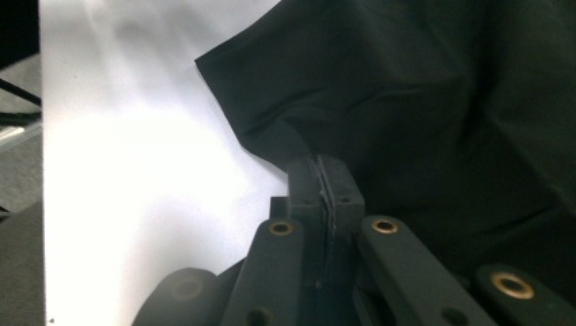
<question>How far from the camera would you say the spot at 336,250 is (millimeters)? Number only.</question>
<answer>77</answer>
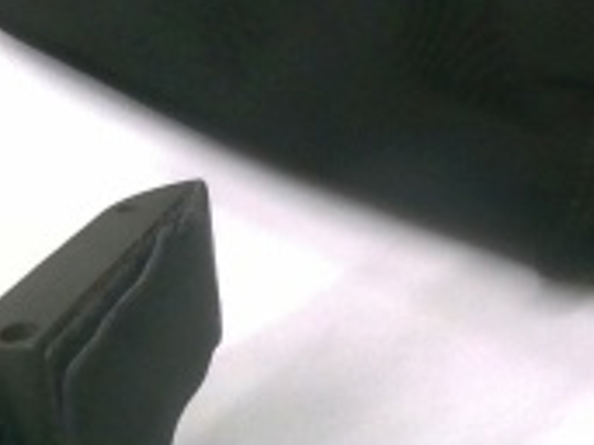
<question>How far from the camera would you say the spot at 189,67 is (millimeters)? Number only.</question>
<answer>153</answer>
